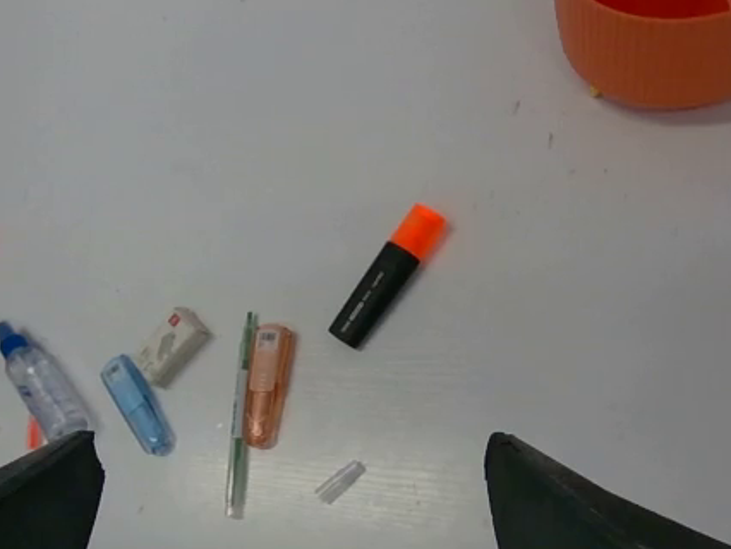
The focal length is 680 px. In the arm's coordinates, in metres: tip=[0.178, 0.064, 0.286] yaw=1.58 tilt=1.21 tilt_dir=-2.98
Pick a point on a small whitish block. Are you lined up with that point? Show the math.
Small whitish block: at (177, 340)
Spot straight below the gripper: (490, 530)
Error right in the image ≈ -0.209 m
Error up in the image ≈ 0.137 m
Image right, in the arm's axes = (cos(yaw), sin(yaw)) = (cos(1.58), sin(1.58)) = (-0.009, 1.000)
Image up, in the arm's axes = (-sin(yaw), cos(yaw)) = (-1.000, -0.009)
Move = error right * image right + error up * image up = -0.209 * (-0.009, 1.000) + 0.137 * (-1.000, -0.009) = (-0.135, -0.210) m
Goal = tip + move = (0.178, 0.064) + (-0.135, -0.210) = (0.043, -0.146) m
Distance to move = sqrt((-0.135)^2 + (-0.210)^2) = 0.250 m
Lined up (within 0.02 m)? 0.250 >= 0.02, so no
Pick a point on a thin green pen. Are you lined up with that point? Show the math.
Thin green pen: at (239, 452)
Spot straight below the gripper: (490, 530)
Error right in the image ≈ -0.164 m
Error up in the image ≈ 0.057 m
Image right, in the arm's axes = (cos(yaw), sin(yaw)) = (cos(1.58), sin(1.58)) = (-0.009, 1.000)
Image up, in the arm's axes = (-sin(yaw), cos(yaw)) = (-1.000, -0.009)
Move = error right * image right + error up * image up = -0.164 * (-0.009, 1.000) + 0.057 * (-1.000, -0.009) = (-0.056, -0.165) m
Goal = tip + move = (0.178, 0.064) + (-0.056, -0.165) = (0.122, -0.101) m
Distance to move = sqrt((-0.056)^2 + (-0.165)^2) = 0.174 m
Lined up (within 0.02 m)? 0.174 >= 0.02, so no
